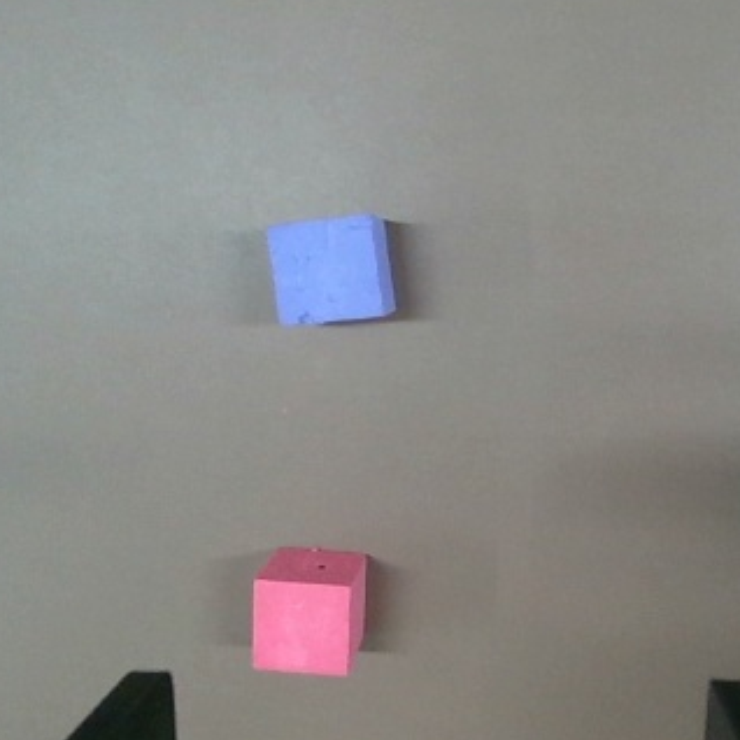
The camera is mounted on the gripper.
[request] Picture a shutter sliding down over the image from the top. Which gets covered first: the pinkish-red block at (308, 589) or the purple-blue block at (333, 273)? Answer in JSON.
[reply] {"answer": "the purple-blue block"}
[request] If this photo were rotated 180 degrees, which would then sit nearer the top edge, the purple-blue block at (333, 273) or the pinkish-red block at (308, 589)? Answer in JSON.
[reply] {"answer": "the pinkish-red block"}
